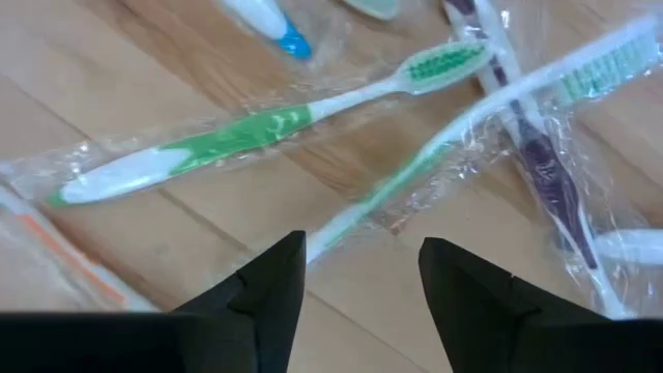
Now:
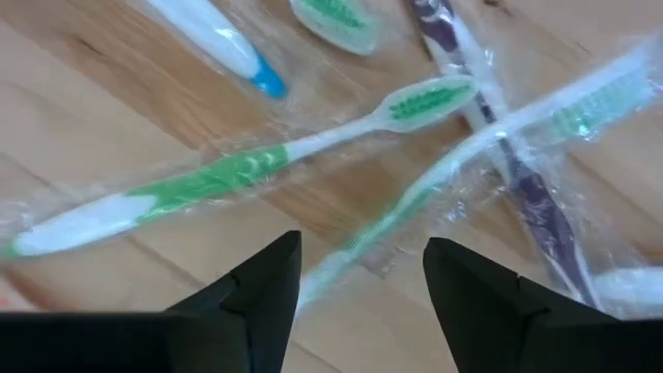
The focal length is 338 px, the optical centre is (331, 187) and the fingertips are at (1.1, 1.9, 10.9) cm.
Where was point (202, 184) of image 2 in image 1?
[232, 140]
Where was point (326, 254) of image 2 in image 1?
[341, 209]
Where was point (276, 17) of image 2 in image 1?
out of view
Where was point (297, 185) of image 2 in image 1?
[317, 143]
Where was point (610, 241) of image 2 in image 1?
[613, 203]
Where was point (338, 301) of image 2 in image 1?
[352, 255]
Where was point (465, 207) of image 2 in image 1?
[474, 167]
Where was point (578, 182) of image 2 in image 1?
[585, 143]
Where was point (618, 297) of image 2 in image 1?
[618, 256]
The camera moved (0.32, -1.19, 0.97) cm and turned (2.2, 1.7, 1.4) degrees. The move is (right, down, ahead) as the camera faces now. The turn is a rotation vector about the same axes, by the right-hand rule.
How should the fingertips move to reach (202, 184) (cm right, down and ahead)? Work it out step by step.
Match in image 1: (232, 140)
Lens distortion: small
Without the rotation = (232, 140) rotated by (-2.2, -1.7, -1.4) degrees = (221, 155)
Parallax in y = 155 − 184 = -29 px
Pixels from centre = 155 − 187 = -32 px
Depth = (focal length × move down − pixels from centre × move ahead) ÷ parallax = (338 × (-1.19) − (-32) × 0.97) ÷ (-29) = (-402.22 − (-31.04)) ÷ (-29) = -371.18 ÷ (-29) = 12.8 cm
Right of the camera = (x − centre x) × depth ÷ focal length = (202 − 331) × 12.8 ÷ 338 = -4.9 cm
Down from the camera = (y − centre y) × depth ÷ focal length = (184 − 187) × 12.8 ÷ 338 = -0.1 cm
From the fingertips = (right, down, depth) − fingertips = (-4.9, -0.1, 12.8) − (1.1, 1.9, 10.9) = (-6.0, -2.0, 1.9) cm
Between the fingers? no
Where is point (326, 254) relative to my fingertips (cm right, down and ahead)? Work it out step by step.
Match in image 1: (341, 209)
Lens distortion: small
Without the rotation = (341, 209) rotated by (-2.2, -1.7, -1.4) degrees = (332, 222)
Parallax in y = 222 − 254 = -32 px
Pixels from centre = 222 − 187 = 35 px
Depth = (focal length × move down − pixels from centre × move ahead) ÷ parallax = (338 × (-1.19) − 35 × 0.97) ÷ (-32) = (-402.22 − 33.95) ÷ (-32) = -436.17 ÷ (-32) = 13.6 cm
Right of the camera = (x − centre x) × depth ÷ focal length = (326 − 331) × 13.6 ÷ 338 = -0.2 cm
Down from the camera = (y − centre y) × depth ÷ focal length = (254 − 187) × 13.6 ÷ 338 = 2.7 cm
From the fingertips = (right, down, depth) − fingertips = (-0.2, 2.7, 13.6) − (1.1, 1.9, 10.9) = (-1.3, 0.8, 2.7) cm
Between the fingers? no
